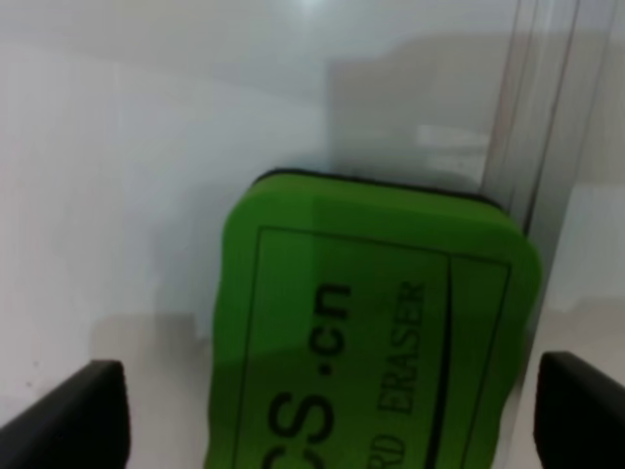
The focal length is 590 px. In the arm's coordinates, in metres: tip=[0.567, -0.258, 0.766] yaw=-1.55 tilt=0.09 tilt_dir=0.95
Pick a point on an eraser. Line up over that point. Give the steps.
Eraser: at (371, 332)
Going straight down, the gripper lands at: (327, 378)
Gap right in the image ≈ 0.008 m
Gap up in the image ≈ 0.011 m
Image right, in the arm's axes = (cos(yaw), sin(yaw)) = (cos(-1.55), sin(-1.55)) = (0.021, -1.000)
Image up, in the arm's axes = (-sin(yaw), cos(yaw)) = (1.000, 0.021)
Move = gap right · image right + gap up · image up = 0.008 · (0.021, -1.000) + 0.011 · (1.000, 0.021) = (0.011, -0.008) m
Target = tip + move = (0.567, -0.258) + (0.011, -0.008) = (0.578, -0.266) m
Length of the move = √(0.011² + (-0.008)²) = 0.014 m
Lined up before the move (within 0.02 m)? 0.014 < 0.02, so yes
